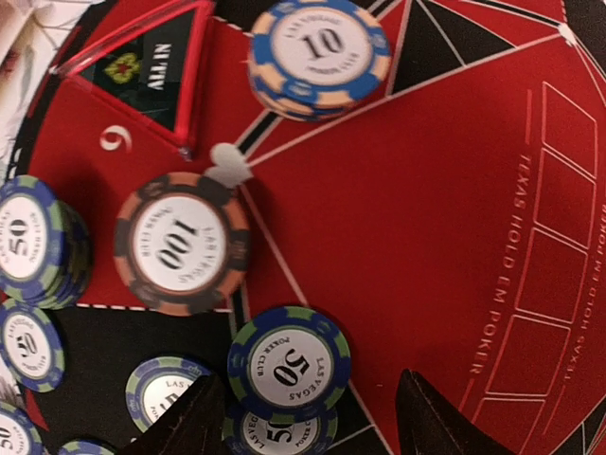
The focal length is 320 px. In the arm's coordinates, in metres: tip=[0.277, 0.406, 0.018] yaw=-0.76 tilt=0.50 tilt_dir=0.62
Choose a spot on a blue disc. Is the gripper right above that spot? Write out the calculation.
Blue disc: at (289, 359)
Spot straight below the gripper: (308, 388)
Error right in the image ≈ -0.006 m
Error up in the image ≈ 0.011 m
Image right, in the arm's axes = (cos(yaw), sin(yaw)) = (cos(-0.76), sin(-0.76)) = (0.725, -0.689)
Image up, in the arm's axes = (-sin(yaw), cos(yaw)) = (0.689, 0.725)
Move = error right * image right + error up * image up = -0.006 * (0.725, -0.689) + 0.011 * (0.689, 0.725) = (0.003, 0.012) m
Goal = tip + move = (0.277, 0.406) + (0.003, 0.012) = (0.280, 0.418) m
Length of the move = sqrt(0.003^2 + 0.012^2) = 0.012 m
Lined up (within 0.02 m)? 0.012 < 0.02, so yes
